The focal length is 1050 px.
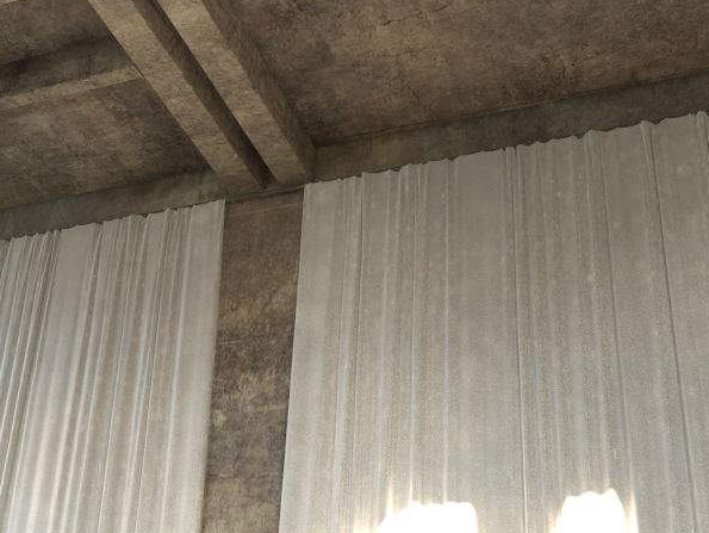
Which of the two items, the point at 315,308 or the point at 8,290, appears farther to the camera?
the point at 8,290

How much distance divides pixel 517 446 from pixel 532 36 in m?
4.51

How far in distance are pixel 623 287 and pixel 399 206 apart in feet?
9.24

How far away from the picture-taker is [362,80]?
12.5 meters

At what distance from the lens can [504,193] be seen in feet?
39.5

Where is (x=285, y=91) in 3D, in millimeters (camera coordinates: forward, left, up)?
(12655, 832, 2079)

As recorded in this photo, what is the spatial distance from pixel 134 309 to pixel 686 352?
21.4ft

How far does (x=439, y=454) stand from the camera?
10698mm

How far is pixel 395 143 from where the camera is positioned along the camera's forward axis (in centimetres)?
1318

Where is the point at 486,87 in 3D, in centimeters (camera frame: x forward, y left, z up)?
(1253, -153, 207)

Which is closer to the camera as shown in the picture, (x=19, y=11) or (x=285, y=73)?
(x=19, y=11)

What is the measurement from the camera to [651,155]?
11.7 metres

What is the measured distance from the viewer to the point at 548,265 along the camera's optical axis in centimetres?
1139

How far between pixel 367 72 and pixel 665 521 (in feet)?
19.6

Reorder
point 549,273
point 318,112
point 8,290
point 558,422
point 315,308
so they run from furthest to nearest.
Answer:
point 8,290
point 318,112
point 315,308
point 549,273
point 558,422

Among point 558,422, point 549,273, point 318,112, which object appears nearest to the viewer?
point 558,422

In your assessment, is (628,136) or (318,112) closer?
(628,136)

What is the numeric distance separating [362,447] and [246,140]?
4.35 meters

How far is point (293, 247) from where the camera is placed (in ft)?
42.2

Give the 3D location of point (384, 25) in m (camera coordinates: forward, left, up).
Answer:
(11.71, -0.32, 2.62)

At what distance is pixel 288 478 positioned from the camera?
36.3ft

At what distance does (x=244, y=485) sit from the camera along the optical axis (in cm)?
1140

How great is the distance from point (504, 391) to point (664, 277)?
201cm
